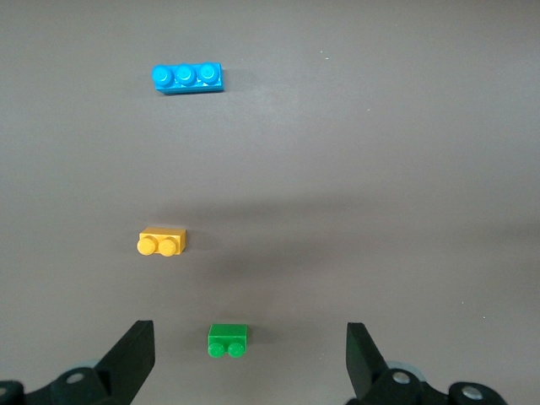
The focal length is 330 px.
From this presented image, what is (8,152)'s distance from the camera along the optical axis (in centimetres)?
50.2

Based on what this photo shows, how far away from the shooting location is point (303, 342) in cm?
58.4

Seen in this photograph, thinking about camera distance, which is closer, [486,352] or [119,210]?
[119,210]

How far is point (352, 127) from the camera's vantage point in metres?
0.517

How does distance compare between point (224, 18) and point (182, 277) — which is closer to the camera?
point (224, 18)

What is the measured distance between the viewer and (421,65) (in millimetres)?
503

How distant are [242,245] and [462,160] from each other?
15.35 inches

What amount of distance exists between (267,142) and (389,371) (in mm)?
442

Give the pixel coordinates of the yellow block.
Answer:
[161, 243]

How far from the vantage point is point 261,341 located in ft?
1.905

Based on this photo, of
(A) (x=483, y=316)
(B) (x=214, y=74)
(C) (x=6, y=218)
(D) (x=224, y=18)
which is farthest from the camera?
(A) (x=483, y=316)

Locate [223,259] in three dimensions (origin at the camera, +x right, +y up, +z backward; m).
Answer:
(-0.083, -0.089, -0.549)

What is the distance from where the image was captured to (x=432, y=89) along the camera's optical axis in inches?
20.11

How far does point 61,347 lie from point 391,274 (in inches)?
23.22

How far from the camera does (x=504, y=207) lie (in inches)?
21.72

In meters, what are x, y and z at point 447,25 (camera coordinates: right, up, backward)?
(0.267, 0.275, -0.494)

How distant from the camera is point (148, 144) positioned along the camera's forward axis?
51.0cm

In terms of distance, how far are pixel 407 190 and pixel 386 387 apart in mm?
485
